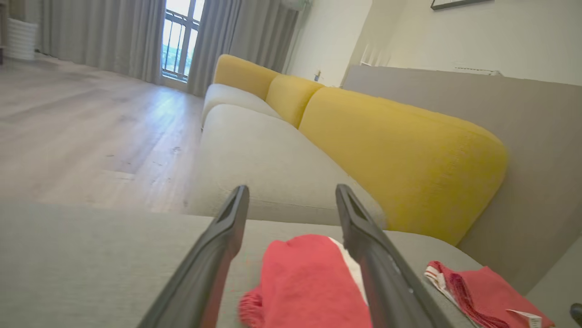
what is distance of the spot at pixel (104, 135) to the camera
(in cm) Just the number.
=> 122.2
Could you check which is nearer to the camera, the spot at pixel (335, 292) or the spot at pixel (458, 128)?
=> spot at pixel (335, 292)
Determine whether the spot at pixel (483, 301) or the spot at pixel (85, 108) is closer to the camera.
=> spot at pixel (483, 301)
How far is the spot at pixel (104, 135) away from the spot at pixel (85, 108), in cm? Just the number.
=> 49.6
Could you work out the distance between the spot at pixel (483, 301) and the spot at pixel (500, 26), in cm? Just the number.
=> 139.1
